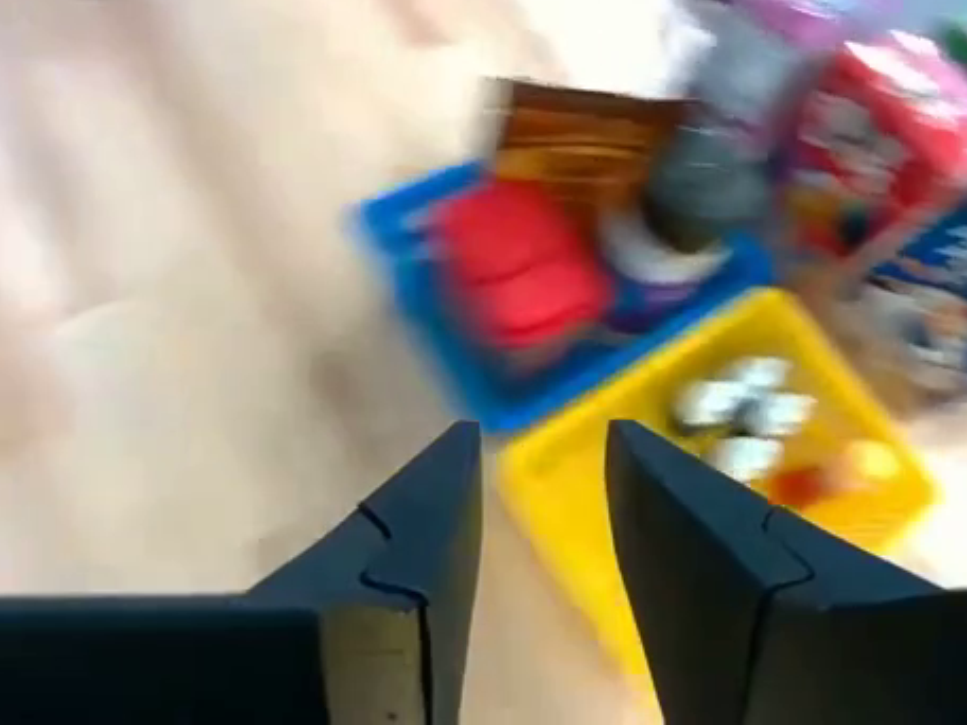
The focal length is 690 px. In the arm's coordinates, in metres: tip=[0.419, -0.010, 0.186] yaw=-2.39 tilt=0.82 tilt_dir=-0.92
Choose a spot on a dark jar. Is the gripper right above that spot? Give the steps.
Dark jar: at (705, 185)
Where the gripper would land: (467, 592)
Offset right in the image ≈ 0.076 m
Offset up in the image ≈ 0.129 m
Image right, in the arm's axes = (cos(yaw), sin(yaw)) = (cos(-2.39), sin(-2.39)) = (-0.731, -0.683)
Image up, in the arm's axes = (-sin(yaw), cos(yaw)) = (0.683, -0.731)
Move = offset right * image right + offset up * image up = 0.076 * (-0.731, -0.683) + 0.129 * (0.683, -0.731) = (0.033, -0.146) m
Goal = tip + move = (0.419, -0.010) + (0.033, -0.146) = (0.452, -0.156) m
Distance to move = sqrt(0.033^2 + (-0.146)^2) = 0.150 m
Lined up (within 0.02 m)? 0.150 >= 0.02, so no
